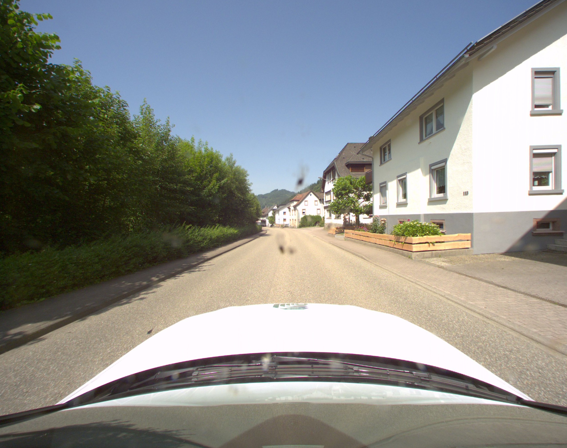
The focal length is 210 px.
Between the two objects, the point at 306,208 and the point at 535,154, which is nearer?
the point at 535,154

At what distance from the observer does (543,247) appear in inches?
319

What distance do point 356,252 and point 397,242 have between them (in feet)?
6.21

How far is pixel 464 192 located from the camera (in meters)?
8.51

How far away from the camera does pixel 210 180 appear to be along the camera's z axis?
20413mm

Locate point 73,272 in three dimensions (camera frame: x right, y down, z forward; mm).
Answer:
(-5311, 1212, 5262)

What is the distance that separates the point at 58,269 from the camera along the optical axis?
4.92 m

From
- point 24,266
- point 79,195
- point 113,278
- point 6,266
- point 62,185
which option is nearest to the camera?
point 6,266

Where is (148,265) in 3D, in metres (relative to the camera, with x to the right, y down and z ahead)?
(-5.29, 1.59, 8.07)

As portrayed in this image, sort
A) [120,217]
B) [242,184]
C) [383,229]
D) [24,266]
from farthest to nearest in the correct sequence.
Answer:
[242,184]
[383,229]
[120,217]
[24,266]

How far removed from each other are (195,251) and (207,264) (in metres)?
3.26

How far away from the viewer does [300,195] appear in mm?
73379

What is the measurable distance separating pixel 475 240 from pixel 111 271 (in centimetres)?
1268

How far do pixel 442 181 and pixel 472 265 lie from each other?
16.2 ft

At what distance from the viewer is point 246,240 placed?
20775 millimetres

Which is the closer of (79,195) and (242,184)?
(79,195)

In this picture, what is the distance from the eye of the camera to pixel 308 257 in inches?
379

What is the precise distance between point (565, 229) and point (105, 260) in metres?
16.0

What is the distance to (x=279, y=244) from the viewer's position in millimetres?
15975

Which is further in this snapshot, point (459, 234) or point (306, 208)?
point (306, 208)

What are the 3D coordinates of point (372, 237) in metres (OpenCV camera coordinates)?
(4.77, 0.83, 11.93)

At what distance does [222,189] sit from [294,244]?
10.3 m

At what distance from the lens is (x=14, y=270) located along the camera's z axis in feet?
13.8
